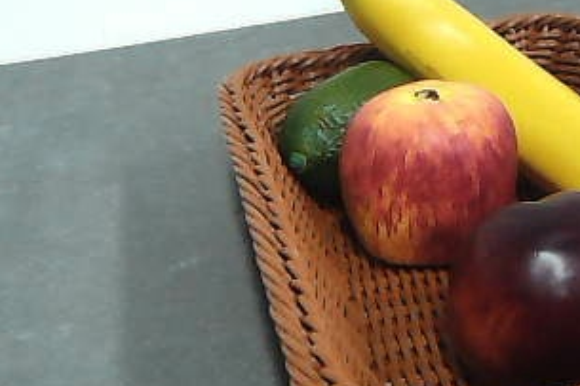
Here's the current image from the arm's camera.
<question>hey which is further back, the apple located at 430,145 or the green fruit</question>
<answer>The green fruit.</answer>
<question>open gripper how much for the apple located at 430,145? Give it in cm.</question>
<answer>6.6 centimetres.</answer>
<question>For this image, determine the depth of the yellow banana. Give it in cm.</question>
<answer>35.0 centimetres.</answer>
